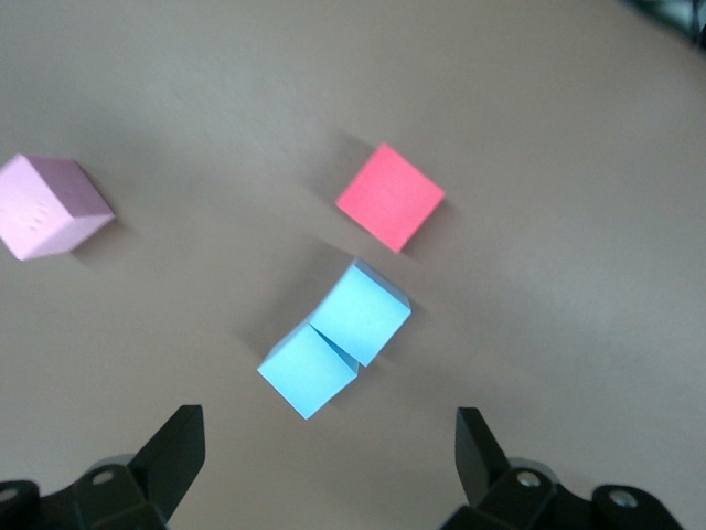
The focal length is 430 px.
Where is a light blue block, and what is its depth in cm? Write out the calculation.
Pixel: (364, 309)
Opposite edges: (332, 290), (391, 336)
Span in pixels = sqrt((391 - 332)^2 + (336 - 290)^2) = 75 px
Physical span ≈ 6.1 cm
Depth = focal length * physical span / span in pixels = 430 * 6.1 / 75 = 35.0 cm
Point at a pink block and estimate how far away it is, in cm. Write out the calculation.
Pixel: (52, 209)
Opposite edges: (8, 161), (74, 247)
Span in pixels = sqrt((74 - 8)^2 + (247 - 161)^2) = 108 px
Physical span ≈ 8.7 cm
Depth = focal length * physical span / span in pixels = 430 * 8.7 / 108 = 34.6 cm
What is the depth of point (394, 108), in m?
0.374
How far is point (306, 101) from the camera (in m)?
0.376
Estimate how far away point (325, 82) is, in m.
0.372
